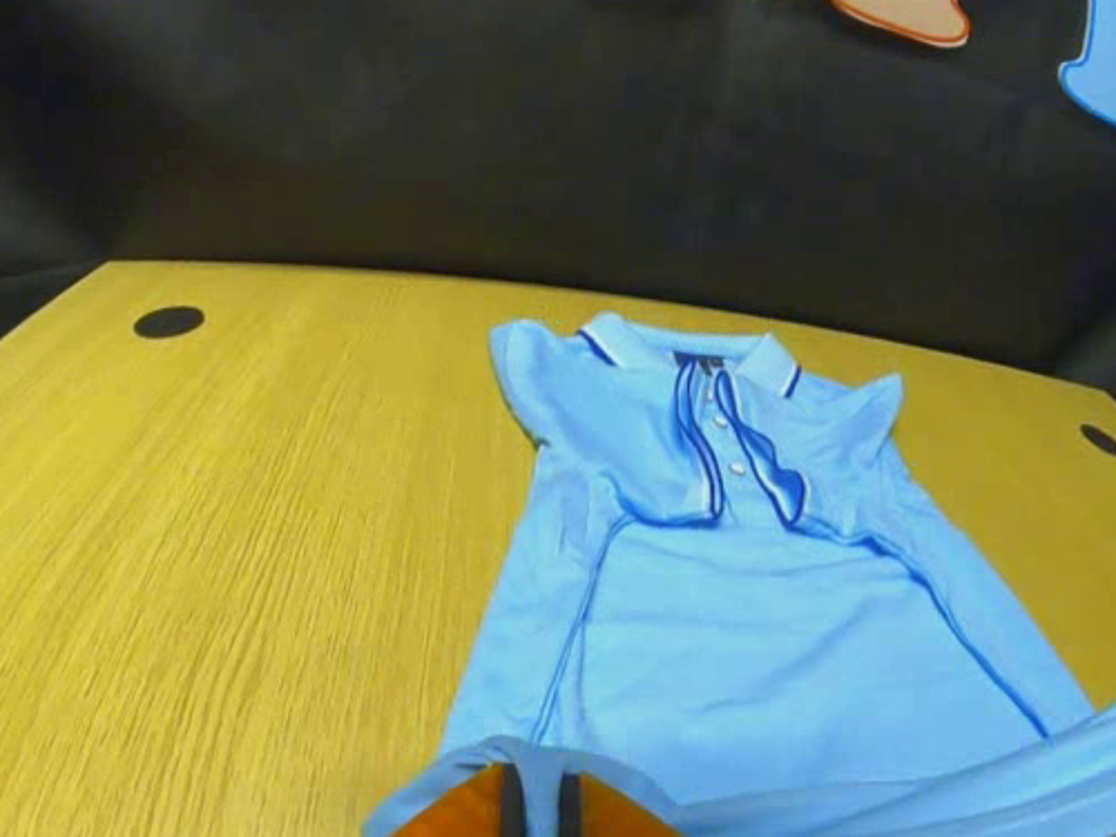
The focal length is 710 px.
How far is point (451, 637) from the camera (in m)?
0.28
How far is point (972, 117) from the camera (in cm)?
44.4
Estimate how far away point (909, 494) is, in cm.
39.5
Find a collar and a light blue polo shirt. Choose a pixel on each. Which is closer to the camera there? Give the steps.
Collar: at (639, 347), depth ~ 49.7 cm
Light blue polo shirt: at (768, 655), depth ~ 28.5 cm
Compare the depths: 28.5 < 49.7
Closer: light blue polo shirt
